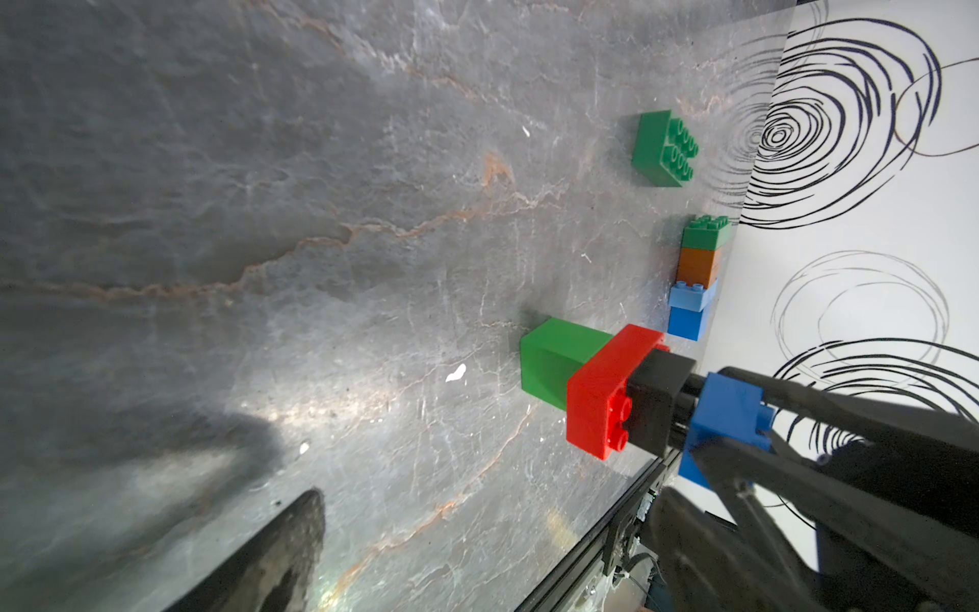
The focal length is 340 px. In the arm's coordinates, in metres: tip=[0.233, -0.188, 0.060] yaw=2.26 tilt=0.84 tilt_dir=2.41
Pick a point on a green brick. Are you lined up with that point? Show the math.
Green brick: pixel (559, 347)
Where the gripper would land if lowered vertically: (383, 419)
Gap right in the picture ≈ 0.085 m
Gap up in the picture ≈ 0.004 m
Picture right, in the arm's axes = (cos(yaw), sin(yaw)) = (cos(2.26), sin(2.26)) = (-0.636, 0.772)
Picture up, in the arm's axes = (-sin(yaw), cos(yaw)) = (-0.772, -0.636)
Move = gap right × picture right + gap up × picture up = 0.085 × (-0.636, 0.772) + 0.004 × (-0.772, -0.636) = (-0.057, 0.063) m
New position = tip + move = (0.233, -0.188) + (-0.057, 0.063) = (0.176, -0.125) m
Length of the move = √((-0.057)² + 0.063²) = 0.085 m
Lined up (within 0.02 m)? 0.085 ≥ 0.02, so no
